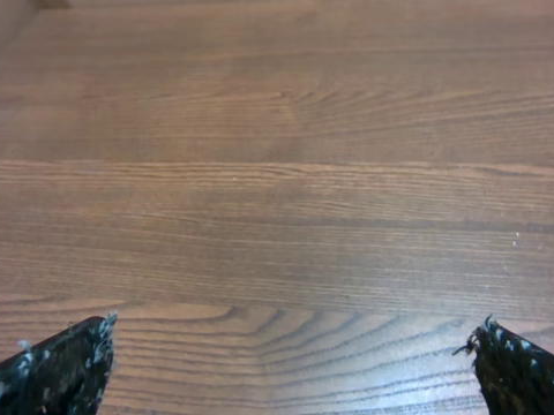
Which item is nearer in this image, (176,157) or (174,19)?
(176,157)

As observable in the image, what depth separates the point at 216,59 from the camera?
53.9 cm

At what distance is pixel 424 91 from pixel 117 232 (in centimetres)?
37.9

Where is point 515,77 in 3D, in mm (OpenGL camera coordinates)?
(292, 159, -439)

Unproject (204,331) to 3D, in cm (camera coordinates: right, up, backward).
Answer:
(-5.7, -10.0, -30.4)

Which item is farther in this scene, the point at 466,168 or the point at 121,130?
the point at 121,130

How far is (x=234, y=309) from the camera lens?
31.2 centimetres

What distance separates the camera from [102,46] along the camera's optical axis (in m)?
0.60

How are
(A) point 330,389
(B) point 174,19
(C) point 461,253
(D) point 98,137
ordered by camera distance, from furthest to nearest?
(B) point 174,19 > (D) point 98,137 > (C) point 461,253 > (A) point 330,389

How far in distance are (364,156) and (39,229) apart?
340 millimetres

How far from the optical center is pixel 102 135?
468 millimetres

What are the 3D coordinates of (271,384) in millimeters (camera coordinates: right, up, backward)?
(-3, -129, -274)

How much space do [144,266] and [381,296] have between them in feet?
0.69

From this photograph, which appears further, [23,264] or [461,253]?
[23,264]

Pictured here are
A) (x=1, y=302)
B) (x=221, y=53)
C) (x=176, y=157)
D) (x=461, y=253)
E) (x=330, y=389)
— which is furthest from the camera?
(x=221, y=53)

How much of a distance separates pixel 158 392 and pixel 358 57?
453 mm

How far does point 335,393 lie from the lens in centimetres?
26.4

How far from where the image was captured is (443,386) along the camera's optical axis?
0.840 feet

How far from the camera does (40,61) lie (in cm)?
59.4

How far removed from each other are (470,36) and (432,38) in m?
0.05

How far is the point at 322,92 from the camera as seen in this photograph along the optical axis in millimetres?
466

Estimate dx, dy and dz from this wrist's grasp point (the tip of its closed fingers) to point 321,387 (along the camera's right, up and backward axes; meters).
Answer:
(0.027, -0.096, -0.172)

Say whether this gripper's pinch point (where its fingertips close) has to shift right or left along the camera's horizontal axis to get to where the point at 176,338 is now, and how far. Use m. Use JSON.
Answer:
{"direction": "left", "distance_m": 0.085}

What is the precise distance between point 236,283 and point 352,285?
3.91 inches

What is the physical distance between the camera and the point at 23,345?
0.32m

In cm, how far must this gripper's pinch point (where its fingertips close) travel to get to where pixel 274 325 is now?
21.3

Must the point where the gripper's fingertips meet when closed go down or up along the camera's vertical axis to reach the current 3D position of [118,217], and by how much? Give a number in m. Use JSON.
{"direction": "up", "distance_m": 0.024}
